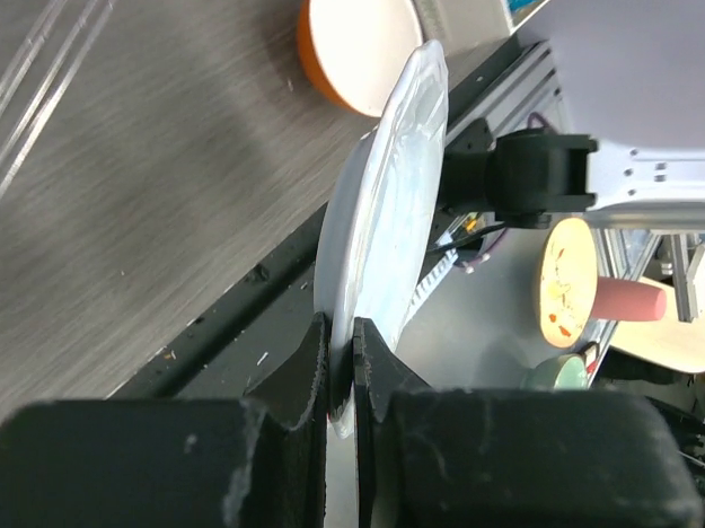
the spot at x=210, y=293 camera range - 32.4 centimeters.
the spot at x=535, y=62 depth (from camera) - 60.7 centimeters.
more distant: the spot at x=435, y=352 or the spot at x=244, y=272 - The spot at x=435, y=352.
the spot at x=488, y=237 depth from viewpoint - 55.6 centimeters.
